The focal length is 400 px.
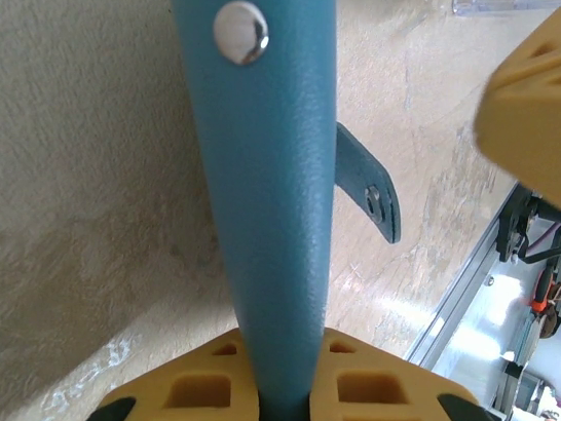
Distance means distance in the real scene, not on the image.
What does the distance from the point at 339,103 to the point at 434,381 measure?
3.89 inches

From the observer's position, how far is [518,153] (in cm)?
8.5

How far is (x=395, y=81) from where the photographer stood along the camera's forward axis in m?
0.17

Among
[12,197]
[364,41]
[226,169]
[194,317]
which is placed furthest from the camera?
[364,41]

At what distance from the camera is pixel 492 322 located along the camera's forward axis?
0.53 metres

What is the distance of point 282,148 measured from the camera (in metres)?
0.05

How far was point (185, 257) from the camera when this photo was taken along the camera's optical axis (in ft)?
0.35

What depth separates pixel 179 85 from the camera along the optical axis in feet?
0.30

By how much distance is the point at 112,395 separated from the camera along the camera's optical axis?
0.07 meters

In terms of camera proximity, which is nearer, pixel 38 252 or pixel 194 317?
pixel 38 252

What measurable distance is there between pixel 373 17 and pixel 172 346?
0.420 ft

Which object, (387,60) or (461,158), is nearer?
(387,60)

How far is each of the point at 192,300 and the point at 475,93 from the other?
217 mm

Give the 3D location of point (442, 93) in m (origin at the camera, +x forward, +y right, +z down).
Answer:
(0.205, 0.084, -0.060)

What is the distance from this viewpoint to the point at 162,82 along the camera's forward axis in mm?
88

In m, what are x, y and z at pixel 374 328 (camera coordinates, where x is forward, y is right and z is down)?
(0.222, 0.052, 0.065)

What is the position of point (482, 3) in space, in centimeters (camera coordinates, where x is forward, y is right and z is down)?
(20.3, 10.5, -10.7)

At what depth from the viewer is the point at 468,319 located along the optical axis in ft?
1.32

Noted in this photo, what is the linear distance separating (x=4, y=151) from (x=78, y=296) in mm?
35

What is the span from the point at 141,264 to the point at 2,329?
3.0 centimetres

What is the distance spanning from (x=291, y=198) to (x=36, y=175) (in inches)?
2.10

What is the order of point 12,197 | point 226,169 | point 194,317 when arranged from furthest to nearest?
point 194,317, point 12,197, point 226,169
